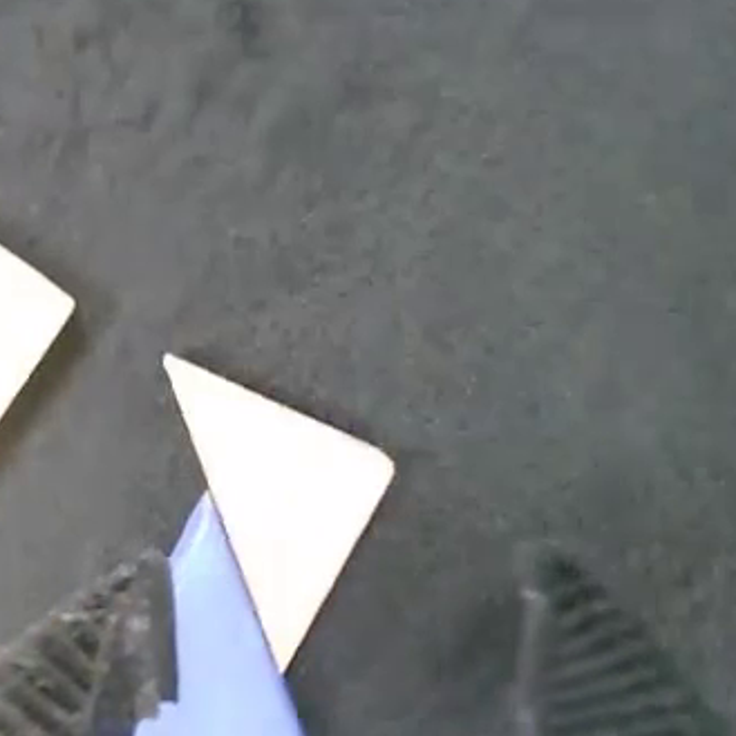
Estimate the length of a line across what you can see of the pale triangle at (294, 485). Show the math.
Physical size ≈ 2.4 cm
Edges: (220, 514), (381, 452)
Size in the image = √((381 - 220)² + (514 - 452)²) = 173 px
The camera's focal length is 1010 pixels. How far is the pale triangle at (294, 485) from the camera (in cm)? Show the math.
Distance = focal length × physical size / size in the image = 1010 × 2.4 / 173 = 14.0 cm
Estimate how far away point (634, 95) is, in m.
0.14
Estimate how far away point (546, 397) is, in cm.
14.8
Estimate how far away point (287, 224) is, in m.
0.14
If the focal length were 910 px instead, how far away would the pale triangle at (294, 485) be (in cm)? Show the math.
Distance = focal length × physical size / size in the image = 910 × 2.4 / 173 = 12.6 cm
